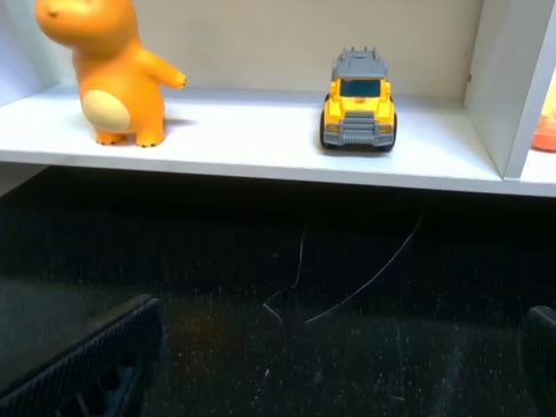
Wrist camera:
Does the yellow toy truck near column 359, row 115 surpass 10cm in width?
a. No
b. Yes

a

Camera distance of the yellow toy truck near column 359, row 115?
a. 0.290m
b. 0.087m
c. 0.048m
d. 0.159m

a

